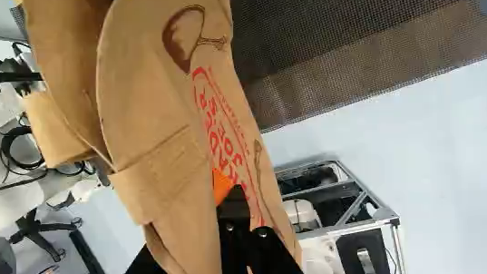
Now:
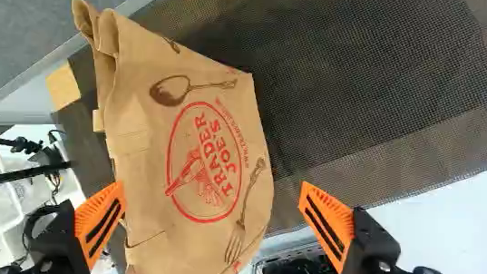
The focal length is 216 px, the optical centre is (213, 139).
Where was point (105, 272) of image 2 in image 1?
[91, 191]
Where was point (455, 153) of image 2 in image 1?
[431, 50]
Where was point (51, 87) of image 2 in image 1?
out of view
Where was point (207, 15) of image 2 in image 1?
out of view
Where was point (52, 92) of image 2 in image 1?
out of view
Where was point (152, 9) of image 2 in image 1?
out of view
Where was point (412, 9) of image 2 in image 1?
out of view
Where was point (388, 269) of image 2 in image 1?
on the gripper
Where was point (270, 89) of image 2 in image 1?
out of view
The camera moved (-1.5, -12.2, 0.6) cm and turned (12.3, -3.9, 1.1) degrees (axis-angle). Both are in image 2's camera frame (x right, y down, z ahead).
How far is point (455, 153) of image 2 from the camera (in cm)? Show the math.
In image 1: (431, 50)
Lens distortion: too large to triangulate
Depth by eye ≈ 40.6 cm
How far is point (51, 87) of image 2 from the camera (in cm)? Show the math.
In image 1: out of view, so can't triangulate
Depth by eye ≈ 62.2 cm
